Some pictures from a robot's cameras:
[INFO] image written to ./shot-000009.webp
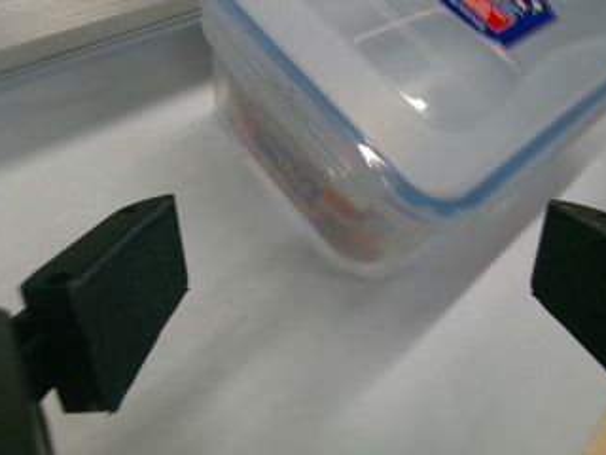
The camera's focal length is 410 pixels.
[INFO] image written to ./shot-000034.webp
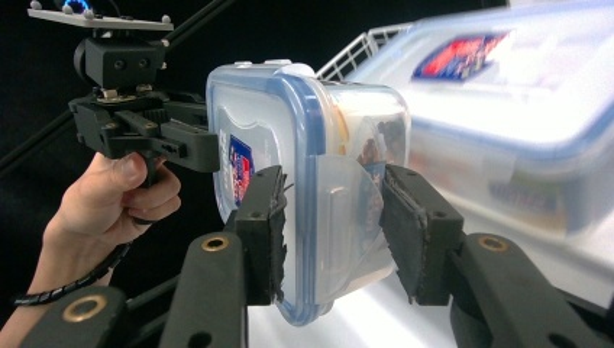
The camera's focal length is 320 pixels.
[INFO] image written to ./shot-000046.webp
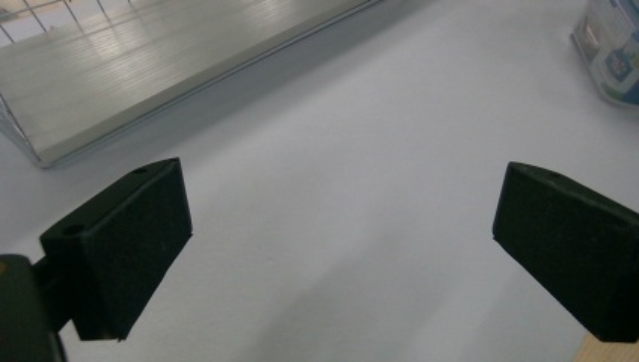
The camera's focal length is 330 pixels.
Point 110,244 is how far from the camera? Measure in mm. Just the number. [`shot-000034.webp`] 285
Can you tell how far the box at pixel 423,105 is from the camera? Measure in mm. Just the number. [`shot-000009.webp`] 123
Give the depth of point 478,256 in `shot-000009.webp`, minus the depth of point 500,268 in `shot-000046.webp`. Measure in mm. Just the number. 25
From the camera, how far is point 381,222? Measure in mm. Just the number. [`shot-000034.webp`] 107
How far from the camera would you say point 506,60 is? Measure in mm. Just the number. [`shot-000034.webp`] 177
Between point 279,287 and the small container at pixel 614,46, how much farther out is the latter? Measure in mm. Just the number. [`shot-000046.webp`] 64
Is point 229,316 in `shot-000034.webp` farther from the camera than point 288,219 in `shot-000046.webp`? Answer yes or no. No
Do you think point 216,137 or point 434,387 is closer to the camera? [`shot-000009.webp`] point 434,387
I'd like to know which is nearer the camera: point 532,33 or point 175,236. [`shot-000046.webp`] point 175,236
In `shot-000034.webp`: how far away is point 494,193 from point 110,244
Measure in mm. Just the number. 306
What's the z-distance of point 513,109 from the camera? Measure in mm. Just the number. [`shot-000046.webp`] 235
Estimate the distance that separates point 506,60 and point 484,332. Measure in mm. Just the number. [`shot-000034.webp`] 169
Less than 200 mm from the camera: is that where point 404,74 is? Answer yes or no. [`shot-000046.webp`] No
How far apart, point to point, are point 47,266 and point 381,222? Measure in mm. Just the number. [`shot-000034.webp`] 319
